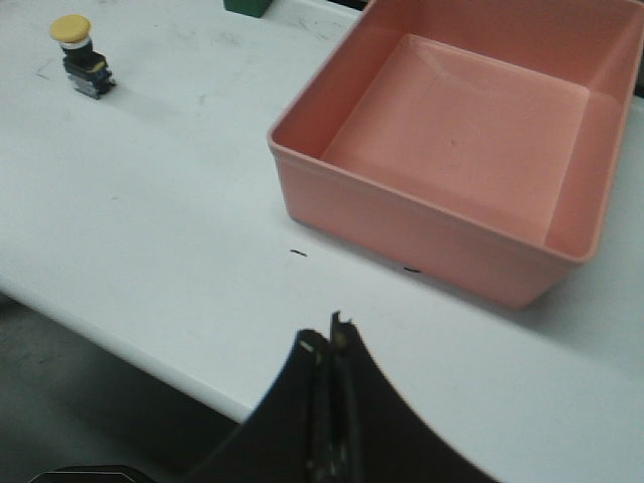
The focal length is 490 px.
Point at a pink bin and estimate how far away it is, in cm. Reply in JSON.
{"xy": [450, 143], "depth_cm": 49.4}
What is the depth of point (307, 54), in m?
0.57
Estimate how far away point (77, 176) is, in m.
0.47
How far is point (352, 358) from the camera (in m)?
0.09
